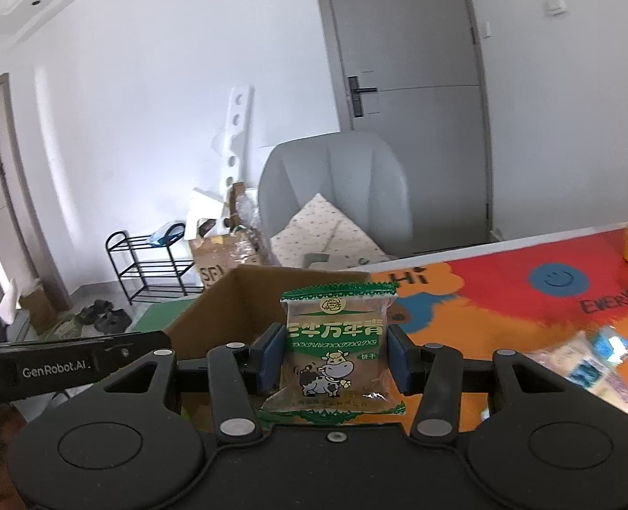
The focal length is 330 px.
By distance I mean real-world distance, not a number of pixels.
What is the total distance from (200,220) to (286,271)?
1.571 metres

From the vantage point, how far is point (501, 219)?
172.8 centimetres

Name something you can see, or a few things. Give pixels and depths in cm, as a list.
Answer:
- cartoon cow [332, 370]: 11.8 cm

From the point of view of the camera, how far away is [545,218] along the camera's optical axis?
1228 millimetres

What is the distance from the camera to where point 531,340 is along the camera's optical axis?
0.960 ft

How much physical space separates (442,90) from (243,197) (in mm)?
1245

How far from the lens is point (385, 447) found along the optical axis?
2.04 inches

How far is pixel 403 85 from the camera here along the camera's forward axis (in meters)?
1.614

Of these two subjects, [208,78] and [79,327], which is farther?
[79,327]

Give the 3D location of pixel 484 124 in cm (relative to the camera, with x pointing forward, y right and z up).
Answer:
(165.0, 96.9, 75.3)

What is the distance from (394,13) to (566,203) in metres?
1.314

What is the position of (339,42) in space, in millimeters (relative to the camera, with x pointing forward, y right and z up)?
(1542, 117, 1136)

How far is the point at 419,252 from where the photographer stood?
2026mm

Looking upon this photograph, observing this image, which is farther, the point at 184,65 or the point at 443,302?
the point at 184,65

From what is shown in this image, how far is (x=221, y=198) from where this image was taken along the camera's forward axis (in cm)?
174.3

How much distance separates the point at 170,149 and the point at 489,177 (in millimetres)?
1923

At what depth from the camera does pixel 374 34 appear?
1504 mm

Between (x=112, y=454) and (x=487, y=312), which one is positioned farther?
(x=487, y=312)
